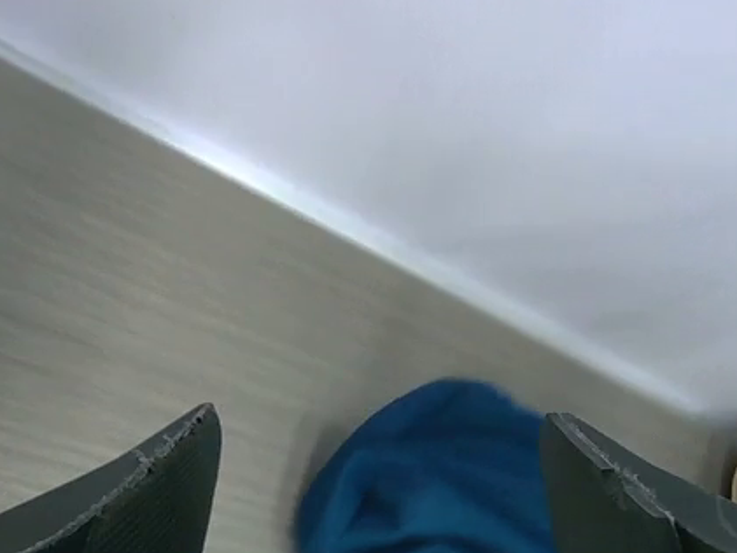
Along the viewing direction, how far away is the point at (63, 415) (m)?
0.446
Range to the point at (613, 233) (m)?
0.509
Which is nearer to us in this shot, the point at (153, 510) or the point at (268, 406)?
point at (153, 510)
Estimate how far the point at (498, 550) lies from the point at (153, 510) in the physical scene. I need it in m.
0.503
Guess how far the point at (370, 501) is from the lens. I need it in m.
0.514
